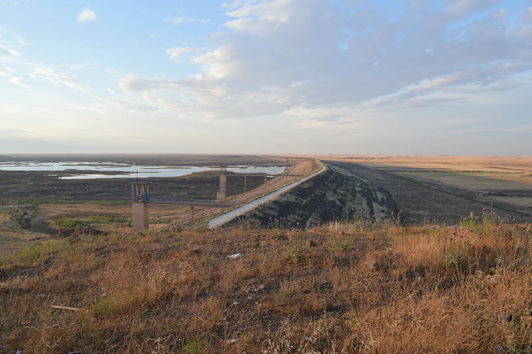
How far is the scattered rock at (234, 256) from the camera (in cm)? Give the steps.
Endpoints: (227, 257), (244, 255)
Real span ≈ 37.5 cm
Apparent span = √((244 − 227)² + (257 − 255)²) = 17 px
Focal length ≈ 300 px
Distance = focal length × real span ÷ apparent span = 300 × 37.5 ÷ 17 = 661.8 cm
